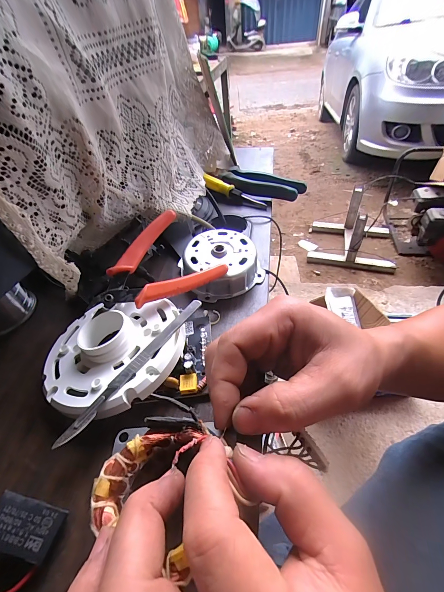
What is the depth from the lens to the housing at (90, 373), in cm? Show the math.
Edge pixels: (49, 405), (179, 310)
Actual span parallel to the image plane: about 12.9 cm
Span in the image = sqrt((179 - 49)^2 + (405 - 310)^2) = 161 px
Focal length: about 280 px
Distance = focal length * actual span / span in the image = 280 * 12.9 / 161 = 22.4 cm
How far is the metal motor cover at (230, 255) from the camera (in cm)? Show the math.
Edge pixels: (181, 275), (256, 248)
Actual span parallel to the image plane: about 8.5 cm
Span in the image = sqrt((256 - 181)^2 + (275 - 248)^2) = 80 px
Distance = focal length * actual span / span in the image = 280 * 8.5 / 80 = 29.8 cm
